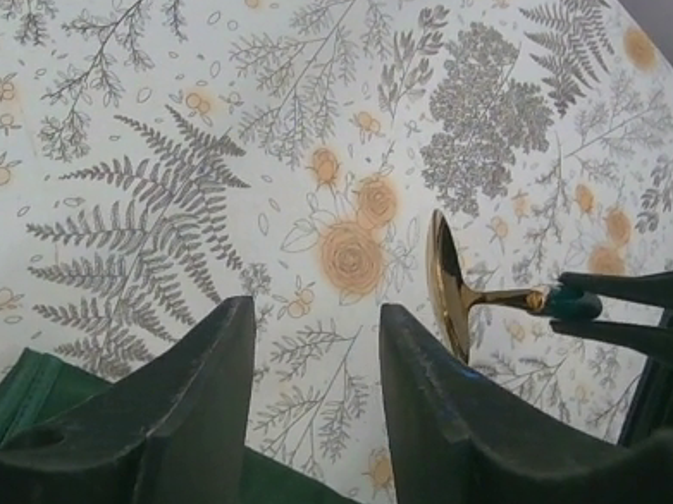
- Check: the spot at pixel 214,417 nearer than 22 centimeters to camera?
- yes
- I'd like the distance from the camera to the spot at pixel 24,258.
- From the lens, the spot at pixel 24,258 is about 30.2 centimeters away.
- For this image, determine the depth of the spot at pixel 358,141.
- The range from the camera to the spot at pixel 358,141 is 40.9 centimeters.
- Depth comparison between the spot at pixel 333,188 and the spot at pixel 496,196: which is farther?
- When the spot at pixel 333,188 and the spot at pixel 496,196 are compared by camera distance, the farther is the spot at pixel 496,196.
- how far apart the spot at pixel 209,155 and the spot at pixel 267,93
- Going straight from the spot at pixel 209,155 to the spot at pixel 267,93 covers 5.5 centimeters.
